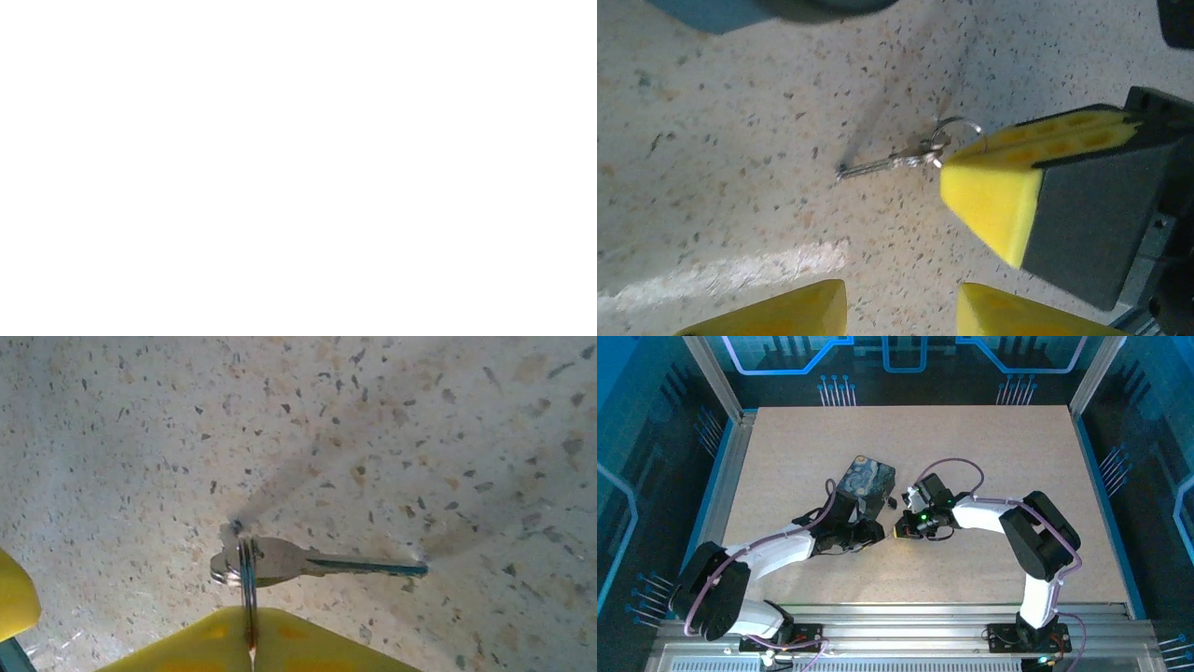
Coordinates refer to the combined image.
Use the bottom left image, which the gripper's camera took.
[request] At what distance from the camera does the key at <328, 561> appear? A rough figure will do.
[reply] That's 11 cm.
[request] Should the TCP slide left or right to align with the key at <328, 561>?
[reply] Right!
